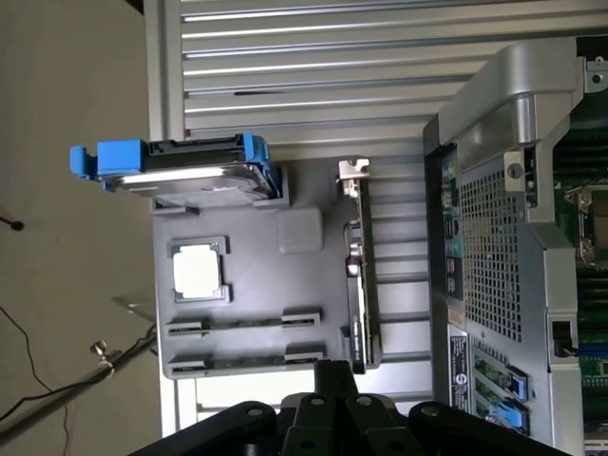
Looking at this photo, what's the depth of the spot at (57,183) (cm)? Depth: 125.3 centimeters.
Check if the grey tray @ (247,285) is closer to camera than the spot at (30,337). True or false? True.
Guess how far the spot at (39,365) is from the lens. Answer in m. 1.224 meters.
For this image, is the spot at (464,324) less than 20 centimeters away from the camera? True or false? False.
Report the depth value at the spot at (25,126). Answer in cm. About 126.9 centimeters.
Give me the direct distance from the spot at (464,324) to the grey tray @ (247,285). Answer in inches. That's roughly 7.9 inches.
